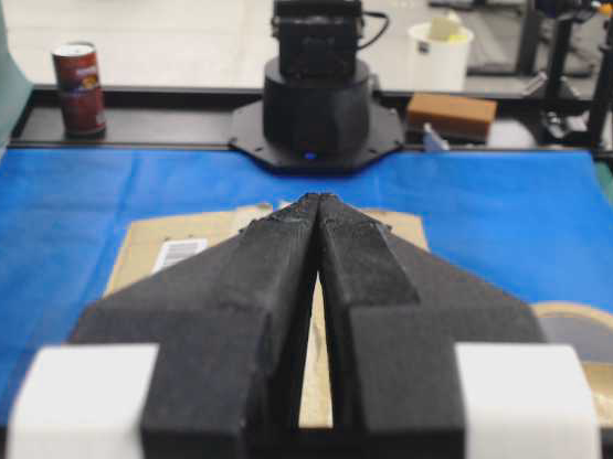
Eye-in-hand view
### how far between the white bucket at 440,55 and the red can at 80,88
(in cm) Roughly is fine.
189 cm

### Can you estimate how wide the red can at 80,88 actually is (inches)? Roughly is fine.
2 in

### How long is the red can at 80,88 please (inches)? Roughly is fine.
4 in

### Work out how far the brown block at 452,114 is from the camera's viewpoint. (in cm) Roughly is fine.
84 cm

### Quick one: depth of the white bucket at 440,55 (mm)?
2526 mm

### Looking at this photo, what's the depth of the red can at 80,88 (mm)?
822 mm

